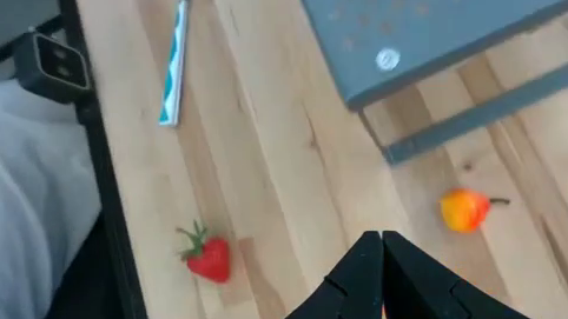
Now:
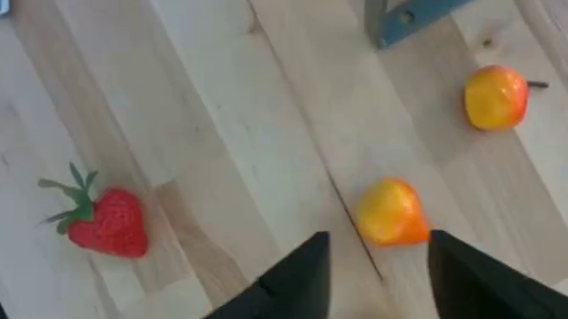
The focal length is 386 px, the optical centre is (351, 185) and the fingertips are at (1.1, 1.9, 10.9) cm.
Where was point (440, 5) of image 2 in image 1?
[436, 138]
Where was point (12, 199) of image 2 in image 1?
[160, 237]
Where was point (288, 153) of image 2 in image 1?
[322, 228]
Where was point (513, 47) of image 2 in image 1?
[486, 172]
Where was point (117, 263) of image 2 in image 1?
[210, 285]
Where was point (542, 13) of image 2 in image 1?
[511, 148]
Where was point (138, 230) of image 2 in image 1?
[225, 266]
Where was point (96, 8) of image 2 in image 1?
[222, 125]
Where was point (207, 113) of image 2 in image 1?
[276, 195]
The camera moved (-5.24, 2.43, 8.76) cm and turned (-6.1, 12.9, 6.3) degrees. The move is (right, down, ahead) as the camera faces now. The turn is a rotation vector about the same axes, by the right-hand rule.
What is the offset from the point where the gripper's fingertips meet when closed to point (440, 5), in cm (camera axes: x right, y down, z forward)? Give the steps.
In image 1: (436, 138)
Lens distortion: small
Without the rotation = (436, 138) rotated by (6.1, -12.9, -6.3) degrees = (341, 93)
Shift in x = 341 - 440 = -99 px
Pixels from centre = 341 - 351 = -10 px
Depth = (focal length * move right - pixels from centre * move ahead) / shift = (386 * (-5.24) - (-10) * 8.76) / (-99) = (-2022.64 - (-87.6)) / (-99) = -1935.04 / (-99) = 19.5 cm
Right of the camera = (x - centre x) * depth / focal length = (440 - 351) * 19.5 / 386 = 4.5 cm
Down from the camera = (y - centre y) * depth / focal length = (5 - 185) * 19.5 / 386 = -9.1 cm
Offset = (right, down, depth) - fingertips = (4.5, -9.1, 19.5) - (1.1, 1.9, 10.9) = (3.4, -11.0, 8.6) cm
Would closing now pinch that exact spot? no
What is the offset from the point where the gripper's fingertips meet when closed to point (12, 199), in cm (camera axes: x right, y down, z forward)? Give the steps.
In image 1: (160, 237)
Lens distortion: small
Without the rotation = (160, 237) rotated by (6.1, -12.9, -6.3) degrees = (46, 229)
Shift in x = 46 - 12 = 34 px
Pixels from centre = 46 - 351 = -305 px
Depth = (focal length * move right - pixels from centre * move ahead) / shift = (386 * (-5.24) - (-305) * 8.76) / 34 = (-2022.64 - (-2671.8)) / 34 = 649.16 / 34 = 19.1 cm
Right of the camera: about -17.0 cm
Down from the camera: about 0.7 cm
Offset = (right, down, depth) - fingertips = (-17.0, 0.7, 19.1) - (1.1, 1.9, 10.9) = (-18.1, -1.2, 8.2) cm
Would closing now pinch that exact spot? no
